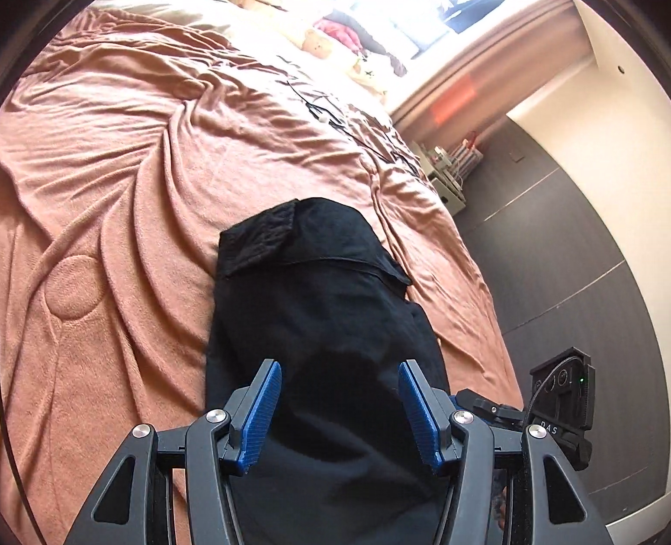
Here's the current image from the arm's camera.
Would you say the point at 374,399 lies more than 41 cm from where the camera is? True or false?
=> False
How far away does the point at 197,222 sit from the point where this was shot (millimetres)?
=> About 219 mm from the camera.
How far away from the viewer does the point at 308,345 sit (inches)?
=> It's roughly 6.8 in from the lens.
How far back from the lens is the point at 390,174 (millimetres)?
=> About 555 mm.
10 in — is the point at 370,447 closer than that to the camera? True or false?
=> True
